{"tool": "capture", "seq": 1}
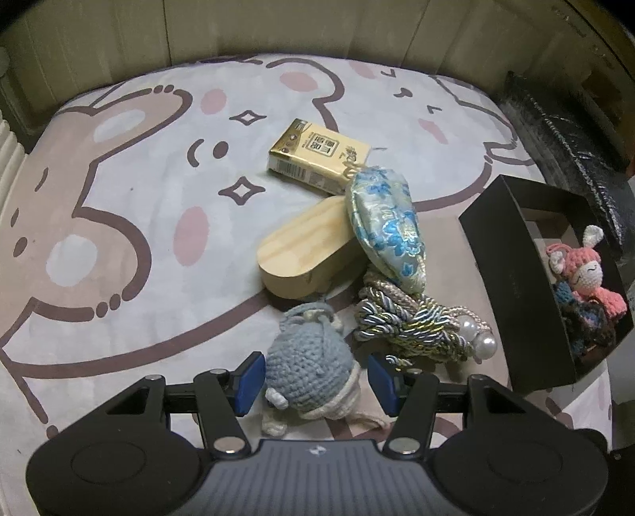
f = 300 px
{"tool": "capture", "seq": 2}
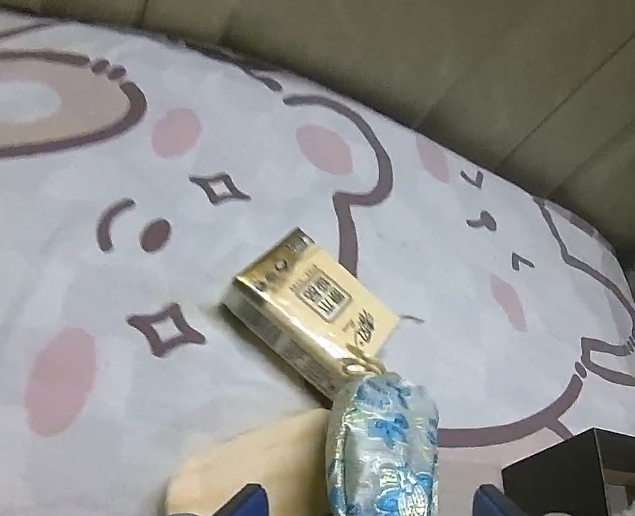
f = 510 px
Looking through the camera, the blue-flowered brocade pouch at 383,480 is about 15.6 cm away.
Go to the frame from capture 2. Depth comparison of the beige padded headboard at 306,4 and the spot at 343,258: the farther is the beige padded headboard at 306,4.
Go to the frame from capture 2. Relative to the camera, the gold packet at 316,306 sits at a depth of 24.2 cm.
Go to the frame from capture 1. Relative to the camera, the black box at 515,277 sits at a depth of 20.2 cm.
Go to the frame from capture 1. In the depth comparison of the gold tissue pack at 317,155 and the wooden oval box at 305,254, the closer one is the wooden oval box.
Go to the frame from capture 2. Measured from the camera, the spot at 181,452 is 19.8 cm away.
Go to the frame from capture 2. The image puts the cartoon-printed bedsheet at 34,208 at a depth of 23.9 cm.
